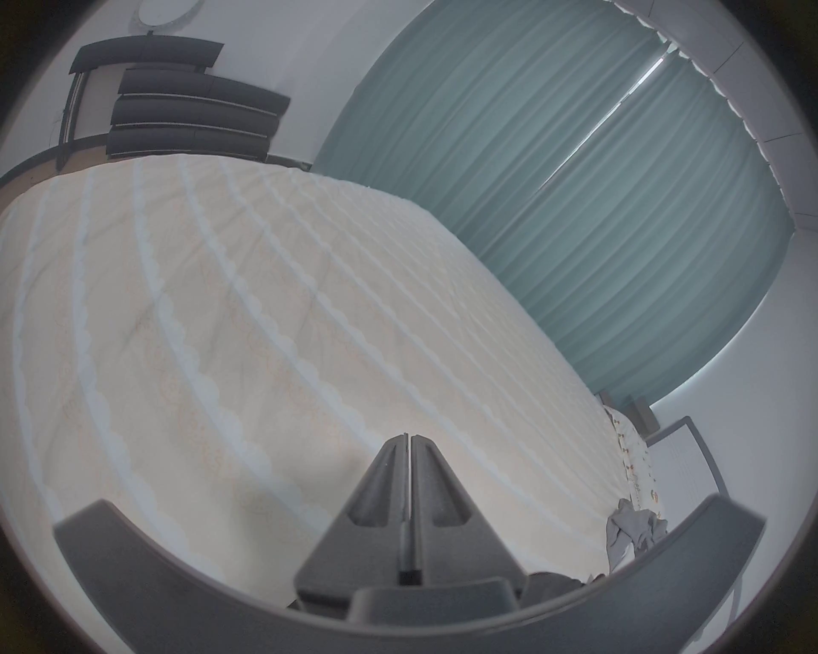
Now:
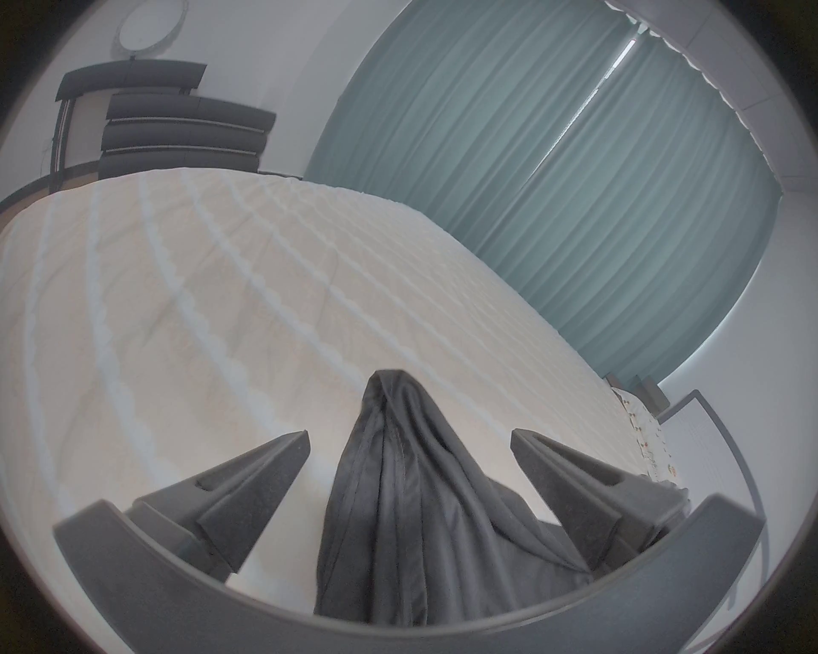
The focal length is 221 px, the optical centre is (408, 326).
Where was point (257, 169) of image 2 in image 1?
[266, 153]
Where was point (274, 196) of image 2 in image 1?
[272, 189]
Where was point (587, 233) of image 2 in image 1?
[594, 248]
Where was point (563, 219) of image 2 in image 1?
[571, 232]
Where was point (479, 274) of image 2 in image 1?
[481, 282]
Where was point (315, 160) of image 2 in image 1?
[326, 148]
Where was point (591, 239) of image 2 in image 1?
[597, 254]
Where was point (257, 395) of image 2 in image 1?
[228, 415]
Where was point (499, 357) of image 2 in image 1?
[490, 376]
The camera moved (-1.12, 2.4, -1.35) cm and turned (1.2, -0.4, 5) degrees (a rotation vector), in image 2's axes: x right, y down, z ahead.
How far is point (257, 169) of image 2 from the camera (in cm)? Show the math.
In image 1: (266, 153)
Lens distortion: too large to triangulate
Estimated depth ≈ 128.3 cm
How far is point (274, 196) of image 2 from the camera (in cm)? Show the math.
In image 1: (272, 189)
Lens distortion: too large to triangulate
Estimated depth ≈ 32.8 cm
